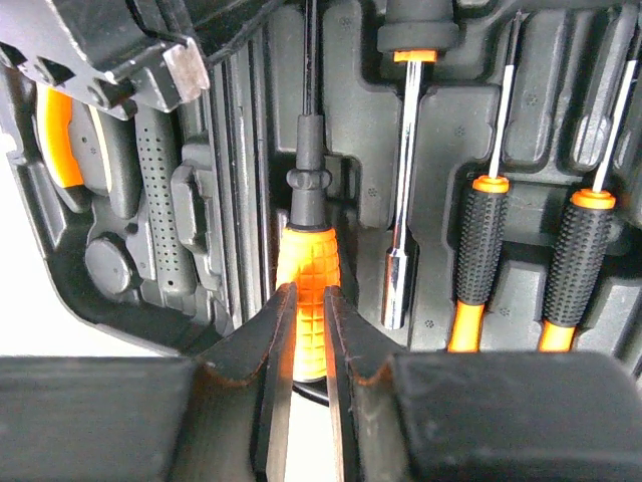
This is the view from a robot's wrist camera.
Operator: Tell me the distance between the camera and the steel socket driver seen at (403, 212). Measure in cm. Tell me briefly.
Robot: Its depth is about 13.8 centimetres.
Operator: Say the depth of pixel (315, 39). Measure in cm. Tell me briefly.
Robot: About 13.1 centimetres.
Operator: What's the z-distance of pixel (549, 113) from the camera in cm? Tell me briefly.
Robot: Looks like 11.3 centimetres.
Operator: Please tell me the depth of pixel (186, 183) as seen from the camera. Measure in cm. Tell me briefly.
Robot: 17.3 centimetres from the camera.
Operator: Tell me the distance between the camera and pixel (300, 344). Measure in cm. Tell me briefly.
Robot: Around 14.9 centimetres.
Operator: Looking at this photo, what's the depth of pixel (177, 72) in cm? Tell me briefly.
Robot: Pixel (177, 72) sits about 6.9 centimetres away.
